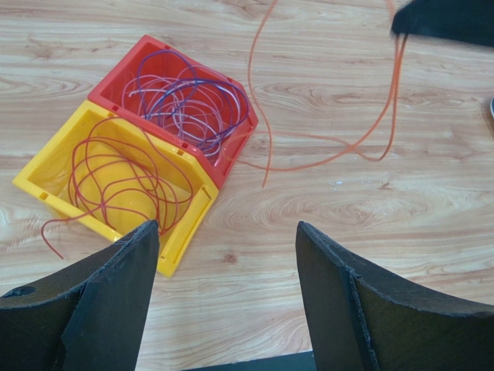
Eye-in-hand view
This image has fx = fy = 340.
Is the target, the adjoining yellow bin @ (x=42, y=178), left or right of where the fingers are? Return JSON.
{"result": "left"}
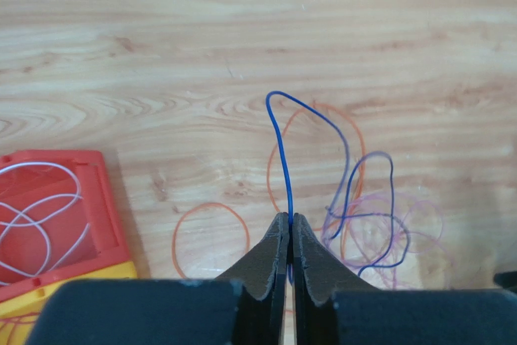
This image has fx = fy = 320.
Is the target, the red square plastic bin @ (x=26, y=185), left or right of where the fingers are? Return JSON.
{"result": "left"}
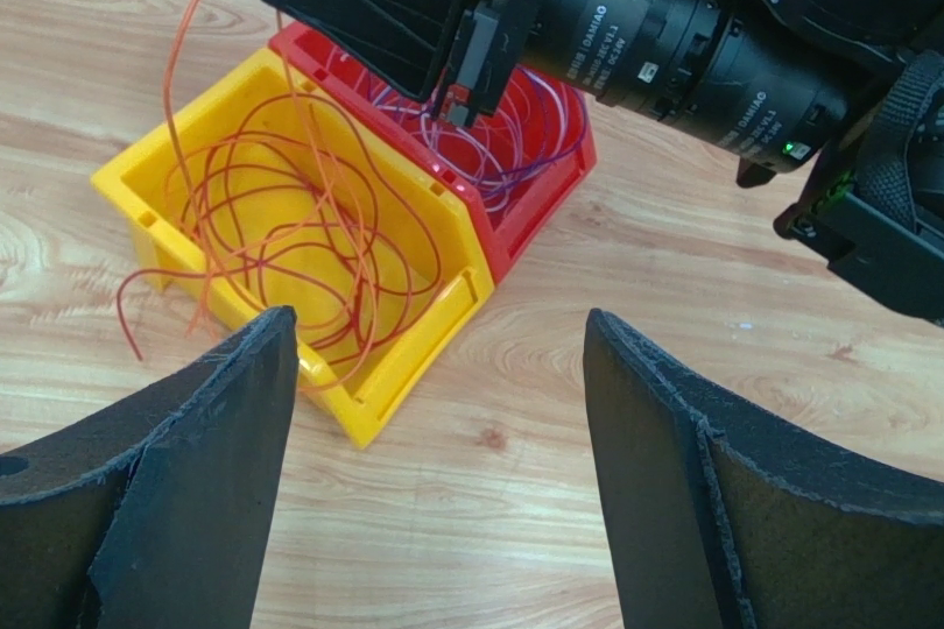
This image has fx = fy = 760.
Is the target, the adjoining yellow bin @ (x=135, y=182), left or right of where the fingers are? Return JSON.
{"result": "left"}
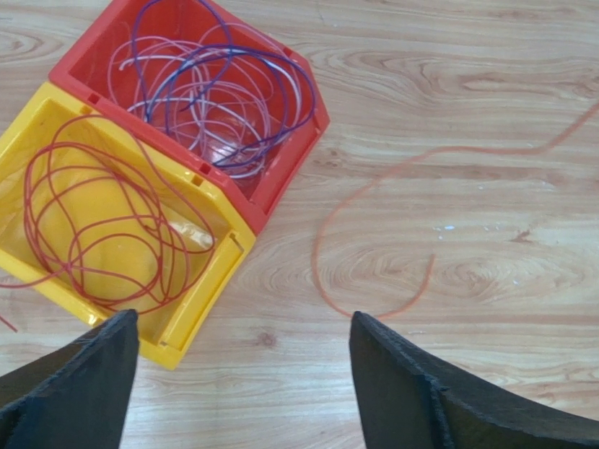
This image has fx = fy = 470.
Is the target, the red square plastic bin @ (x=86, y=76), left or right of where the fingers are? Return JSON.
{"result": "left"}
